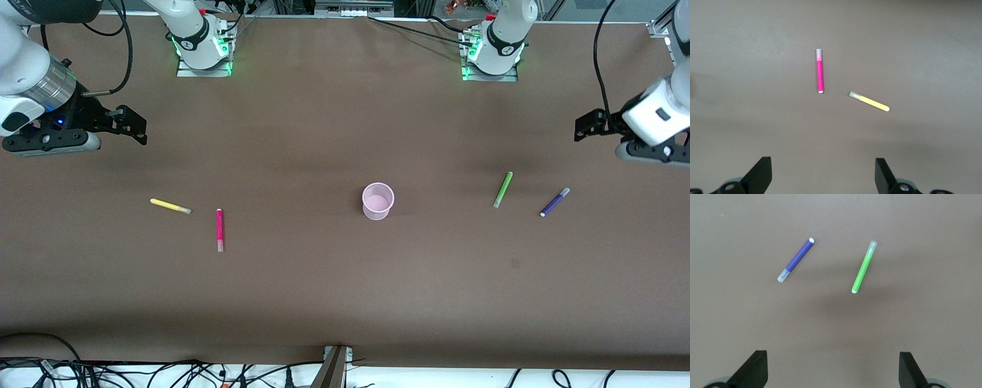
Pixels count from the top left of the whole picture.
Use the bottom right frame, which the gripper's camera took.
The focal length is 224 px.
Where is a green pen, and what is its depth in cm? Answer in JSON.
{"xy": [863, 268], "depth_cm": 53.0}
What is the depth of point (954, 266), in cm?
53.3
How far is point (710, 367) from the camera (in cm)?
62.0
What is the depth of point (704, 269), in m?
0.55
